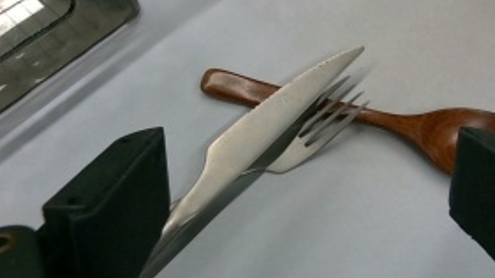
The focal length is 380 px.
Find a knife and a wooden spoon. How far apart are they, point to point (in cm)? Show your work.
Knife: at (245, 143), depth ~ 18.5 cm
Wooden spoon: at (428, 129), depth ~ 19.5 cm
Offset in the image plane ~ 9.3 cm
Depth offset = 19.5 - 18.5 = 1.0 cm
Total distance = sqrt(offset in the image plane**2 + depth offset**2) = sqrt(9.3**2 + 1.0**2) = 9.4 cm
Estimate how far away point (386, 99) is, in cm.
21.4
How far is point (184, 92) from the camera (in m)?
0.21
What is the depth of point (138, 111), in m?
0.21
